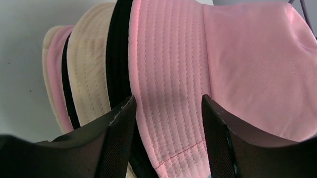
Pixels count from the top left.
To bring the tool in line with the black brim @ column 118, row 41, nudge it left.
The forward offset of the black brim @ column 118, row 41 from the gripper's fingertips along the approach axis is 37 mm.
